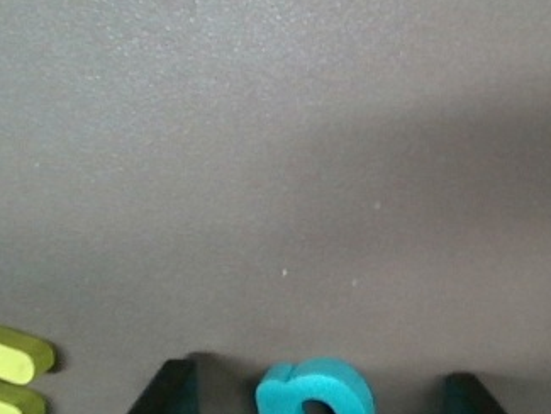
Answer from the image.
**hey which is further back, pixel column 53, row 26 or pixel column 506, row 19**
pixel column 53, row 26

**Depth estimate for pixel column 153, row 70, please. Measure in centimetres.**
15.2

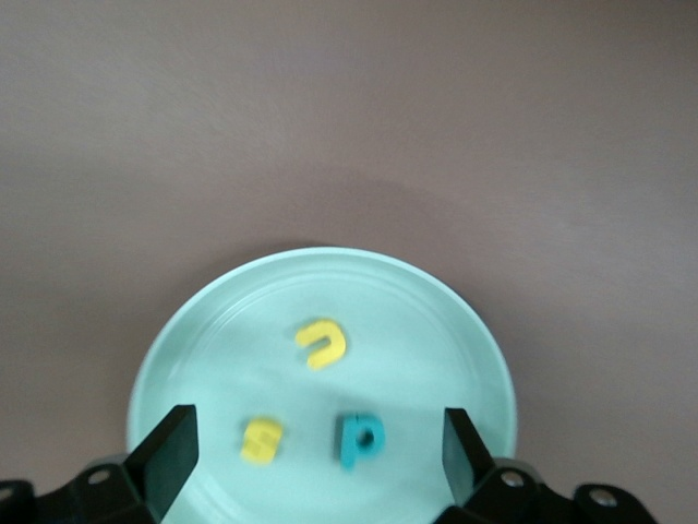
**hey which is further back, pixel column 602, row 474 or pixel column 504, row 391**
pixel column 602, row 474

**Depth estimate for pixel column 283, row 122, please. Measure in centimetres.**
22.2

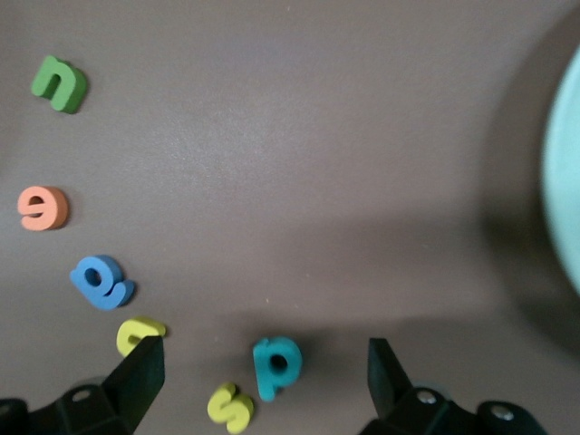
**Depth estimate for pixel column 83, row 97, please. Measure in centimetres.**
19.8

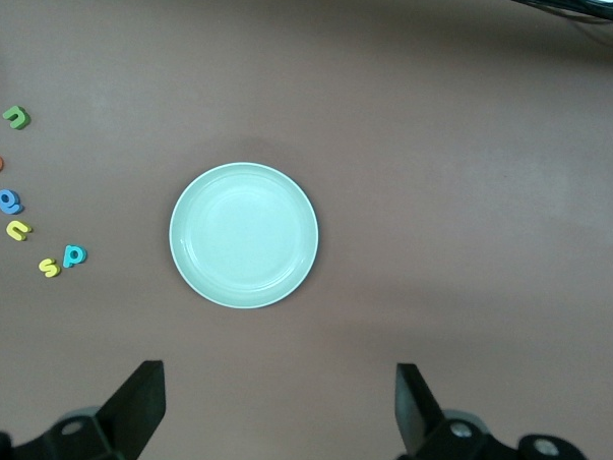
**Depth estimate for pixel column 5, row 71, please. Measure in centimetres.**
51.7

